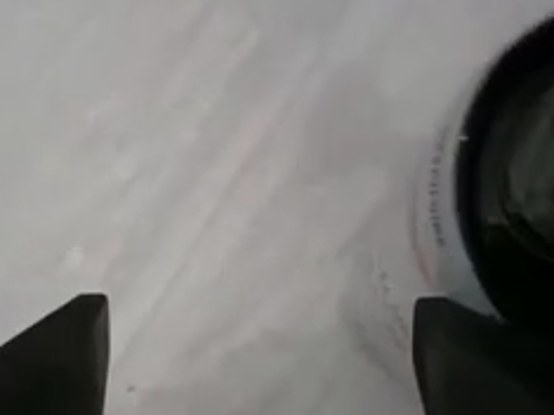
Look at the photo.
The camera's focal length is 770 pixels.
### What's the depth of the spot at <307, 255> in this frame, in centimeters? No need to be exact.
approximately 26 cm

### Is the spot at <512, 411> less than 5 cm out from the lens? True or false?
false

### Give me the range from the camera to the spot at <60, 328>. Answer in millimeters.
approximately 89 mm

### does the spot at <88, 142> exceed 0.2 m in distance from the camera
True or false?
true

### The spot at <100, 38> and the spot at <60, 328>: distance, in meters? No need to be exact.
approximately 0.20 m

